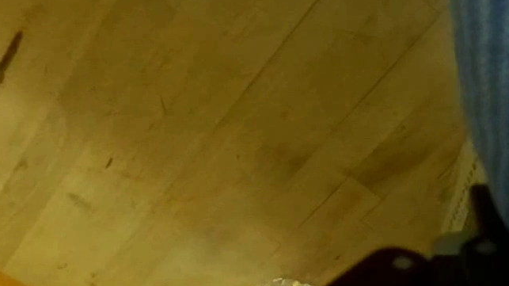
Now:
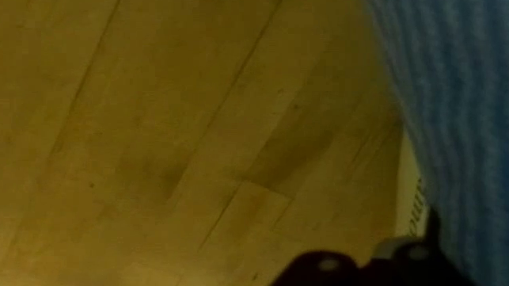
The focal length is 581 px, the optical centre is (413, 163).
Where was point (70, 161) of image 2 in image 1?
[228, 135]
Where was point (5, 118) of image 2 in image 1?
[194, 95]
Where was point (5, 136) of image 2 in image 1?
[189, 108]
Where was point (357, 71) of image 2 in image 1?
[456, 109]
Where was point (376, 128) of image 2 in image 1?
[461, 156]
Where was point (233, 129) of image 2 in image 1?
[352, 135]
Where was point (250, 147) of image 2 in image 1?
[361, 152]
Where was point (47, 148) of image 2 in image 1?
[215, 122]
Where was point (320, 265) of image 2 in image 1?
on the gripper
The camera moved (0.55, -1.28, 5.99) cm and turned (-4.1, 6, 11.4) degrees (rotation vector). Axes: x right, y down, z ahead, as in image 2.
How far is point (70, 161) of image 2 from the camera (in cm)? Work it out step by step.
In image 1: (228, 135)
Lens distortion: small
With the camera's turn undone = (228, 135) rotated by (4.1, -6, -11.4) degrees = (152, 136)
Parallax in x = 152 - 70 = 82 px
Pixels from centre = 152 - 413 = -261 px
Depth = (focal length * move right - pixels from centre * move ahead) / parallax = (581 * 0.55 - (-261) * 5.99) / 82 = (319.55 - (-1563.39)) / 82 = 1882.94 / 82 = 23.0 cm
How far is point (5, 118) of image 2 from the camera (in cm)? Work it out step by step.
In image 1: (194, 95)
Lens distortion: small
With the camera's turn undone = (194, 95) rotated by (4.1, -6, -11.4) degrees = (105, 102)
Parallax in x = 105 - 5 = 100 px
Pixels from centre = 105 - 413 = -308 px
Depth = (focal length * move right - pixels from centre * move ahead) / parallax = (581 * 0.55 - (-308) * 5.99) / 100 = (319.55 - (-1844.92)) / 100 = 2164.47 / 100 = 21.6 cm
